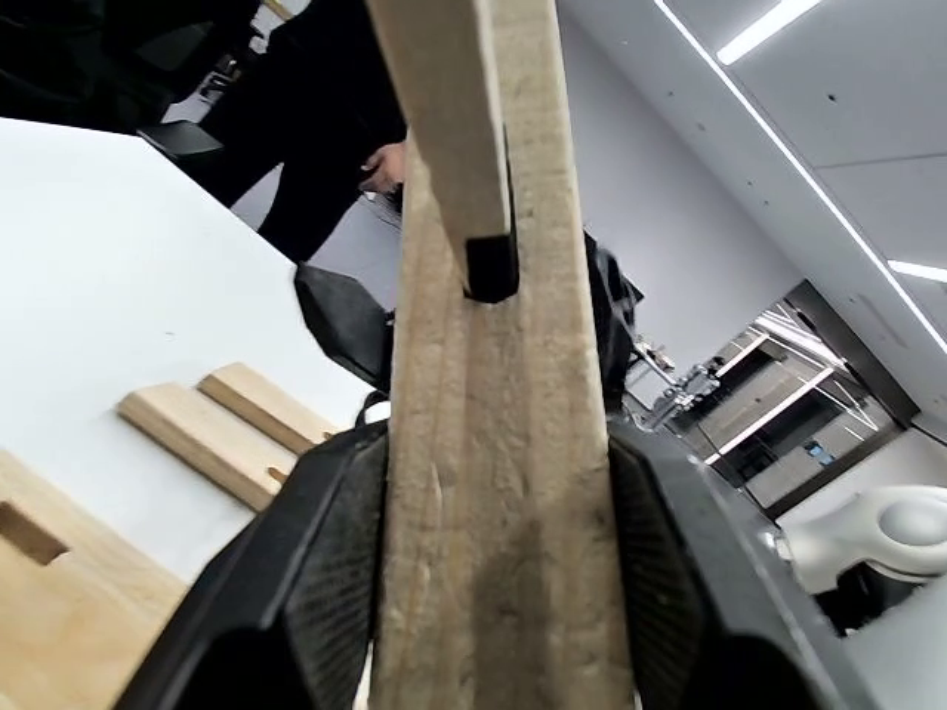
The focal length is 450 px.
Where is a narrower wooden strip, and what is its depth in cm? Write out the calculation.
Pixel: (175, 414)
Opposite edges: (188, 463), (223, 410)
Size in pixels = √((223 − 188)² + (463 − 410)²) = 64 px
Real size ≈ 4.5 cm
Distance from the camera = focal length × real size ÷ size in pixels = 450 × 4.5 ÷ 64 = 31.6 cm
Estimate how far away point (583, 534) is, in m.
0.074
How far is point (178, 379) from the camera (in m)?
0.351
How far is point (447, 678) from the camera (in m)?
0.070
